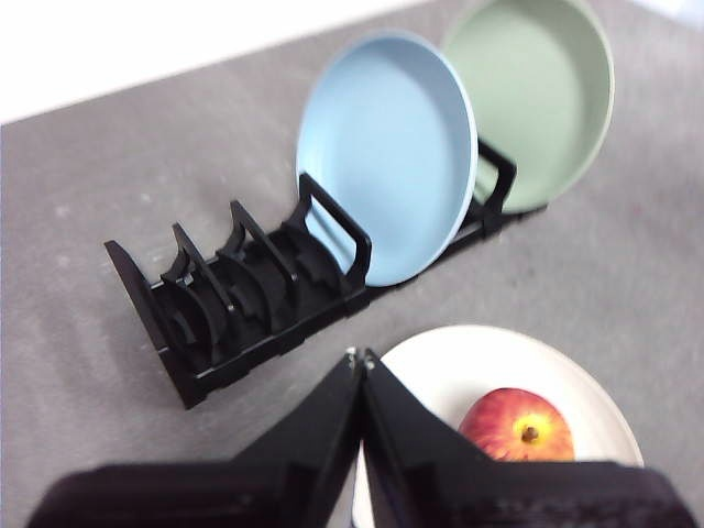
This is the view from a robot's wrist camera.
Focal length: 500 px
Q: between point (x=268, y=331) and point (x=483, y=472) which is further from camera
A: point (x=268, y=331)
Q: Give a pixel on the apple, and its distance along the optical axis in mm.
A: (x=517, y=426), 310mm
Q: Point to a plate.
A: (x=440, y=374)
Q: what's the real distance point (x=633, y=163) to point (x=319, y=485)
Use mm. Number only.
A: 619
